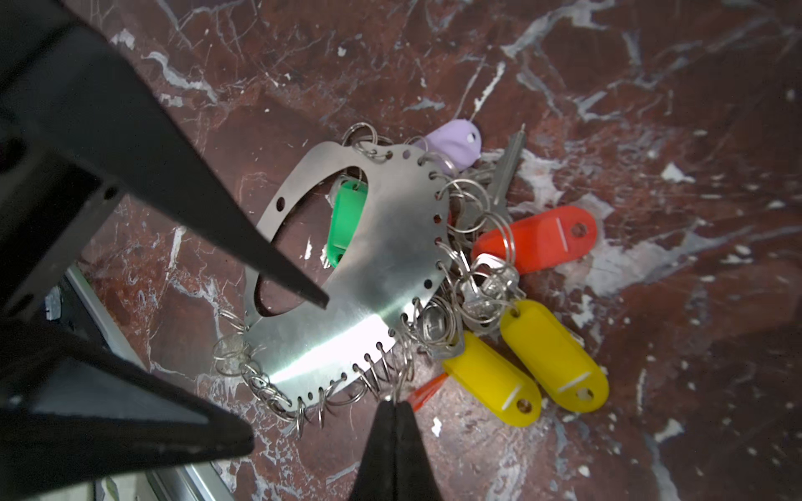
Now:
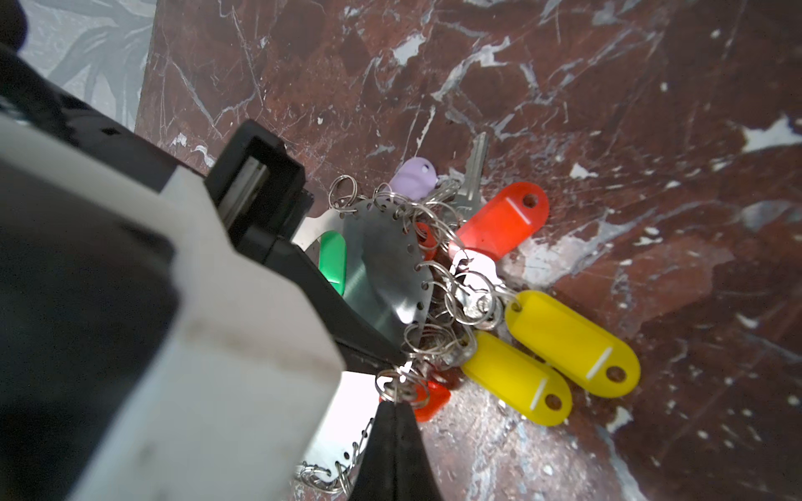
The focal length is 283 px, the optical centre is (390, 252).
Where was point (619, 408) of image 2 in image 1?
[671, 420]
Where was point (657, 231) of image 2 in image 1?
[748, 250]
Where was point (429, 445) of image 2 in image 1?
[451, 439]
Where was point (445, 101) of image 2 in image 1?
[518, 59]
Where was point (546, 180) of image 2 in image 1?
[632, 177]
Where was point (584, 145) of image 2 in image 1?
[685, 144]
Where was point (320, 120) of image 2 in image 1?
[341, 52]
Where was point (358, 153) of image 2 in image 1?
[393, 103]
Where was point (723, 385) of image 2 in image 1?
[783, 408]
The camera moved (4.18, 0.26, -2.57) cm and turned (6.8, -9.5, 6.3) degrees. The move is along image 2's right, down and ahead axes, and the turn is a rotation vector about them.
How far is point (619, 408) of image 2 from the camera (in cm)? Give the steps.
In image 1: (671, 420)
Lens distortion: small, but non-square pixels can throw off triangulation
Estimated depth ≈ 10.5 cm
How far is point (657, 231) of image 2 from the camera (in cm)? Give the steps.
In image 1: (748, 250)
Lens distortion: small
With the camera's turn undone = (748, 250) rotated by (-6.8, 9.5, -6.3) degrees = (901, 234)
Disparity in x = 901 - 657 = 244 px
Pixels from centre = 901 - 390 = 511 px
Depth = (focal length × move right - pixels from centre × move ahead) / disparity = (283 × 4.18 - 511 × (-2.57)) / 244 = (1182.94 - (-1313.27)) / 244 = 2496.21 / 244 = 10.2 cm
